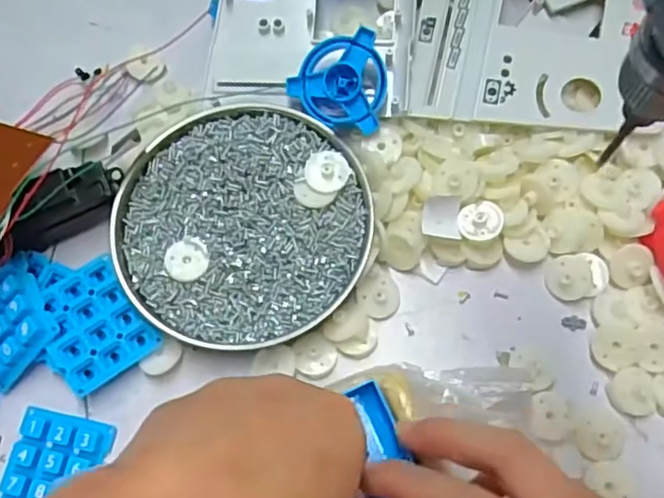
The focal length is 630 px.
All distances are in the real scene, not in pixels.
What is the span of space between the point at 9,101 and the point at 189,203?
0.160 metres

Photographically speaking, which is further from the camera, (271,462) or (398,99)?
(398,99)

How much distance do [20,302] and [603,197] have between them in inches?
12.17

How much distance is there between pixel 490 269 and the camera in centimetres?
34.0

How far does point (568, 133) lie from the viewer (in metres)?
0.345

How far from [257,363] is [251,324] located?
2.1cm

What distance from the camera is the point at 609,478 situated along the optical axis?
300 millimetres

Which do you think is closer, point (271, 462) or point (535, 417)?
point (271, 462)

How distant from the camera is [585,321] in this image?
32.6cm

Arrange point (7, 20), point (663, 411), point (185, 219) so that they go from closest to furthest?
point (663, 411) < point (185, 219) < point (7, 20)

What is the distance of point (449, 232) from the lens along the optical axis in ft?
1.096

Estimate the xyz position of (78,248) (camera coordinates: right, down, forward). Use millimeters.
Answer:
(-147, 0, 366)

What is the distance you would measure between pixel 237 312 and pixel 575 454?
0.593ft

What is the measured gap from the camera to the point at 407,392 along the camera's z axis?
0.948 feet

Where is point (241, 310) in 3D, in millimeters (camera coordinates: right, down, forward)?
(-48, 32, 334)

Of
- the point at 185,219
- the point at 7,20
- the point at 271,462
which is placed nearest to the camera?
the point at 271,462

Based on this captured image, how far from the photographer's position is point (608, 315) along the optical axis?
1.065 ft

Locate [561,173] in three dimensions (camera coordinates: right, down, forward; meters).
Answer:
(0.124, -0.041, 0.340)

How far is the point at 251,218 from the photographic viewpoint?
0.349m

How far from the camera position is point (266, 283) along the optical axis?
0.340 m

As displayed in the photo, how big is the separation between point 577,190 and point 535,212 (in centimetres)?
2.5

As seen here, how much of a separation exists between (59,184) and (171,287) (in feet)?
0.263
